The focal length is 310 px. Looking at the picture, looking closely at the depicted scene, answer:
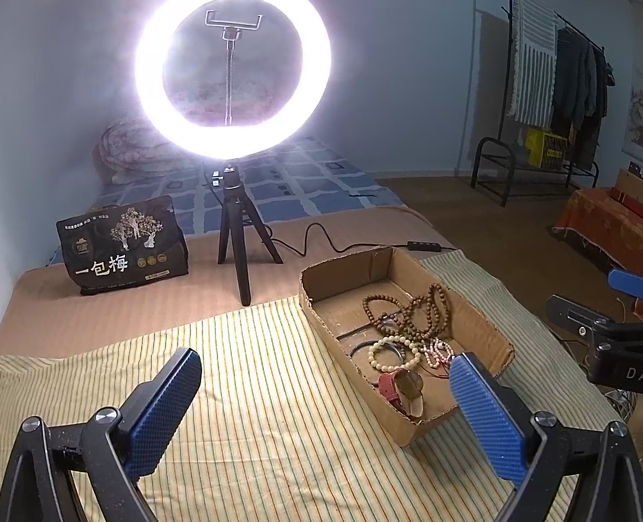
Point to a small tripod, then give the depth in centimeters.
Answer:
(242, 250), 45.8 centimeters

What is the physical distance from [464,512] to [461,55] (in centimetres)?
233.4

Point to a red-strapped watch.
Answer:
[401, 384]

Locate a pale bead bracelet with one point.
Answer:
[391,352]

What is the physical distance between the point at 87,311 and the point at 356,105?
1727 mm

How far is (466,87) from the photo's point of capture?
1755mm

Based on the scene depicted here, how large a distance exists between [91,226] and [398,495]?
0.582 m

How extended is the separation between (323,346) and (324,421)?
0.360 ft

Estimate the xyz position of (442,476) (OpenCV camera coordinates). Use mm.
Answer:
(123, 218, 237)

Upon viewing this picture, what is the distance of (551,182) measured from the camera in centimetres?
222.8

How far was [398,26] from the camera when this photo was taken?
143.0cm

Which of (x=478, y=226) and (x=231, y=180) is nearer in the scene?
(x=231, y=180)

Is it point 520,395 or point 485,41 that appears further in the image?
point 485,41

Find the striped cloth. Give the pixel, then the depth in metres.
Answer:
[247,374], 0.353 metres

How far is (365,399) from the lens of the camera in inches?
12.49

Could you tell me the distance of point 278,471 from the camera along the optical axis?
24.9 cm

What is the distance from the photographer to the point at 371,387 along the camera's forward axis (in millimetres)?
271

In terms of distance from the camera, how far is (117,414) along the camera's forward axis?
0.208ft

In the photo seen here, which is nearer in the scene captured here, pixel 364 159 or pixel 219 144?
pixel 219 144

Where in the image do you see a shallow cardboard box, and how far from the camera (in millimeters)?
(483, 324), 344 millimeters

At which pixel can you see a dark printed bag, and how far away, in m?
[123, 245], 0.454 m

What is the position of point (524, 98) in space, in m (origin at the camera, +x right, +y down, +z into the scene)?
(1.295, -1.046, 1.446)

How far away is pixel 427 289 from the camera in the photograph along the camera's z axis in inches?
16.93
